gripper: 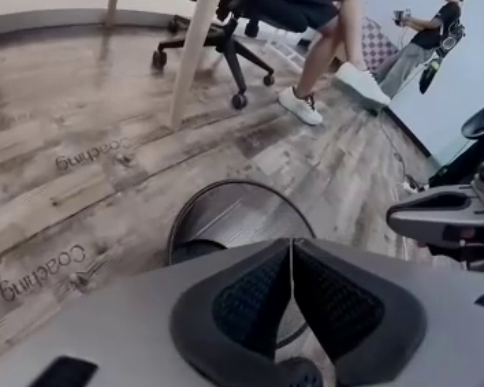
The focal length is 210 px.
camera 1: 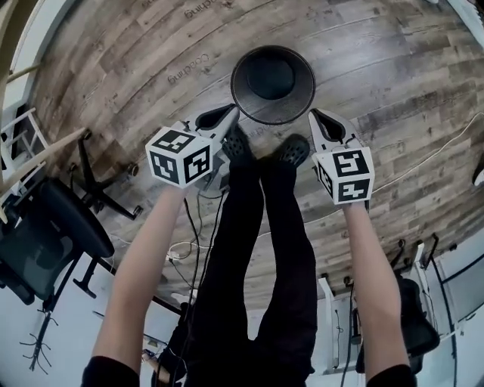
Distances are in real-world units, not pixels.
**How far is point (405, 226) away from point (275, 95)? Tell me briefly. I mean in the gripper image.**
Roughly 43.4 inches.

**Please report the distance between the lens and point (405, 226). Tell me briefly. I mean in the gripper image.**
6.7 inches, roughly.

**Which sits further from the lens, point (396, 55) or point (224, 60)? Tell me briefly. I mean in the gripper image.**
Point (396, 55) is further away.

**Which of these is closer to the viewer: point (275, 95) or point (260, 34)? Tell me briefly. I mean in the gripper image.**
Point (275, 95), I think.

